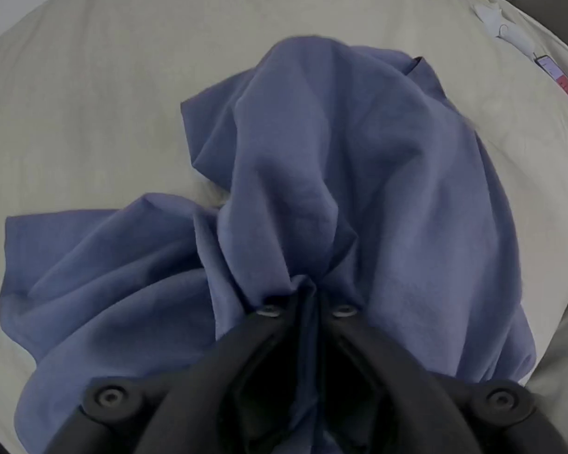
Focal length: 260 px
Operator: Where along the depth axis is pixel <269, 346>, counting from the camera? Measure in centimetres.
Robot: Around 7.8 centimetres.
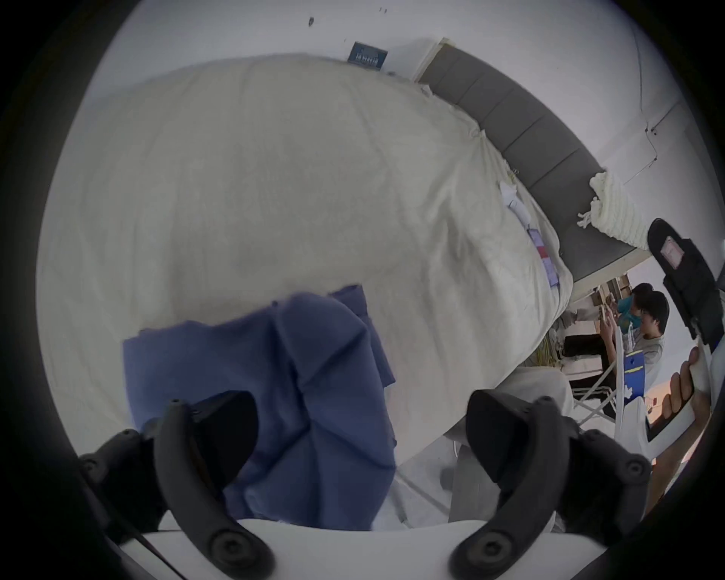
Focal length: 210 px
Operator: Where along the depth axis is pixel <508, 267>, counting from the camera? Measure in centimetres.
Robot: Around 34.3 centimetres.
